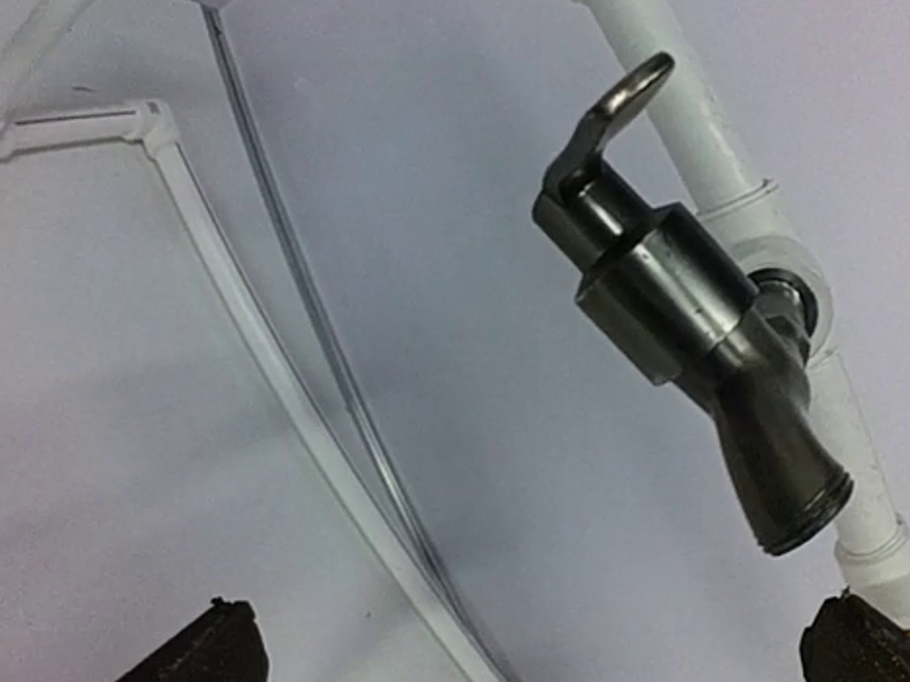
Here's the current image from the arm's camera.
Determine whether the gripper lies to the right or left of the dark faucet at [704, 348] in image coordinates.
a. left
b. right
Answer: a
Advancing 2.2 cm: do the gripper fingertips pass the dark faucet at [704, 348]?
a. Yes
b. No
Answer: b
